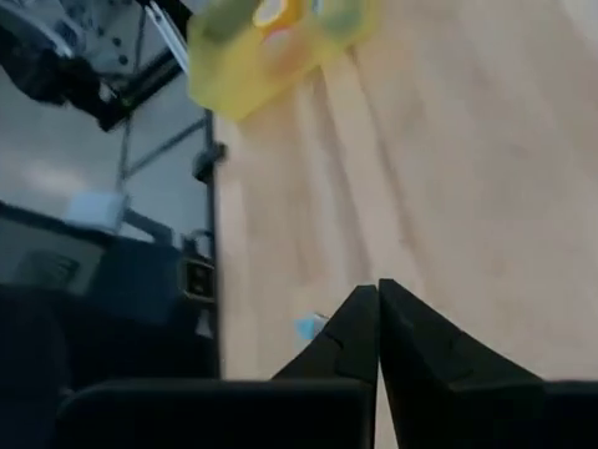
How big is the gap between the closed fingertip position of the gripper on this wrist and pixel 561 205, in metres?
0.24

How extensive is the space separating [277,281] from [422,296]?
15.9 cm

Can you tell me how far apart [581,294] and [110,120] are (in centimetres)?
80.6

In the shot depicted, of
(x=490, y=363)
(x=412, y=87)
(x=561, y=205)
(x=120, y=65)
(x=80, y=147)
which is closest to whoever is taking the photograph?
(x=490, y=363)

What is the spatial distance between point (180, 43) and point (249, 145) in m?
0.22

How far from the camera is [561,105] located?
0.30m

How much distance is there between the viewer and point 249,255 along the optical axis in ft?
1.51

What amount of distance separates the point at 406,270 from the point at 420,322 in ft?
0.89

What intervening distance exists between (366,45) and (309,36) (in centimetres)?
6.7

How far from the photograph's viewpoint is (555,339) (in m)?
0.25

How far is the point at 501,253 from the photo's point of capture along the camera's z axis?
0.961ft

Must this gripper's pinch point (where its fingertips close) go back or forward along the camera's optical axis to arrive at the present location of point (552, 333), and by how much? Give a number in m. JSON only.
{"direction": "forward", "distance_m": 0.147}

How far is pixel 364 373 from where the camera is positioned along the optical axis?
0.06 meters

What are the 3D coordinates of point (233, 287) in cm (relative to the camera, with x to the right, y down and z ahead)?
(-7.2, 7.0, 45.8)

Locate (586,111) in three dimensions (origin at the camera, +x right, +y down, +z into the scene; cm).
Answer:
(22.0, -8.7, 29.0)

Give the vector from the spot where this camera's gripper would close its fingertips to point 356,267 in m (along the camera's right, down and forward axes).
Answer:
(0.033, 0.021, 0.260)

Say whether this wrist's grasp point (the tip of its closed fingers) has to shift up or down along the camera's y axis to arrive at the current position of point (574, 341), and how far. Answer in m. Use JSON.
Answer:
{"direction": "down", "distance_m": 0.057}

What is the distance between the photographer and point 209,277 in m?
0.45

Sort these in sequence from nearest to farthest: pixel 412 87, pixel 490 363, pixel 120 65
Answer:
pixel 490 363
pixel 412 87
pixel 120 65

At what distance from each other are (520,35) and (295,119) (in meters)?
0.26

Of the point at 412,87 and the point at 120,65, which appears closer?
the point at 412,87

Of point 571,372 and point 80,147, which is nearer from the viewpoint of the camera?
point 571,372

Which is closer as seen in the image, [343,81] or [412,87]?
[412,87]

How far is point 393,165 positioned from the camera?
0.38 m

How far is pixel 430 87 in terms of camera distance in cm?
38.9

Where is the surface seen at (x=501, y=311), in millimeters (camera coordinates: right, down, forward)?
(146, 63, 279)

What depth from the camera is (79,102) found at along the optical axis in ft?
2.48
